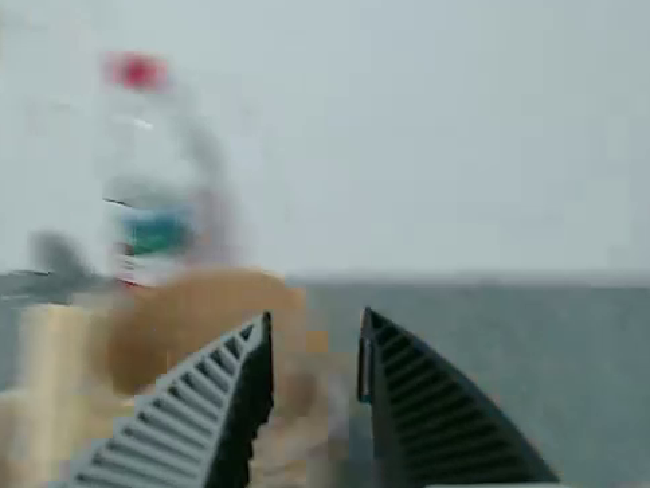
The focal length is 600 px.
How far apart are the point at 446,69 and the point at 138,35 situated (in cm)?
24.4

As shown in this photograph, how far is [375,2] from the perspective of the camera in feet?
1.467

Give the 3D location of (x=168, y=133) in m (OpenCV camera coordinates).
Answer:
(-0.112, -0.079, 0.433)

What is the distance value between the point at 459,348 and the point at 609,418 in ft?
0.369

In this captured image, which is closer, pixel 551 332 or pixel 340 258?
pixel 551 332

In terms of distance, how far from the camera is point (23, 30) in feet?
1.594

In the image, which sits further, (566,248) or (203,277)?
(566,248)

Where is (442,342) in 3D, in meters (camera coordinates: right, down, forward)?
(0.093, 0.077, 0.482)

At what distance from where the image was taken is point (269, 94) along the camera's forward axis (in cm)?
48.7

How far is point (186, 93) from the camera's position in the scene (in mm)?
494

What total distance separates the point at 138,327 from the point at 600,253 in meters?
0.430

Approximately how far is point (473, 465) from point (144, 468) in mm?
44

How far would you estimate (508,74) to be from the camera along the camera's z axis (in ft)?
1.511

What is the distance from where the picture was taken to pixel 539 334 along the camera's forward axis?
1.592 ft

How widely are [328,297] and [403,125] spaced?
16.6 cm

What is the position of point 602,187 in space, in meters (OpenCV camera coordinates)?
(0.227, -0.046, 0.497)

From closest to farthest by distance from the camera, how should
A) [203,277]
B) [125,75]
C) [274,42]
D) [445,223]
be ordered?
[203,277] < [125,75] < [274,42] < [445,223]

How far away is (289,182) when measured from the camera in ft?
1.705

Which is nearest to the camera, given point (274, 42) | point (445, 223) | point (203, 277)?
point (203, 277)

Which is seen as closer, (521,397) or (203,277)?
(203,277)

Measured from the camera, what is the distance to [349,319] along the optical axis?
515 mm

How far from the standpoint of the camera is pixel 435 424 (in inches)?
3.58

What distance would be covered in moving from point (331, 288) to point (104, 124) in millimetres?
244
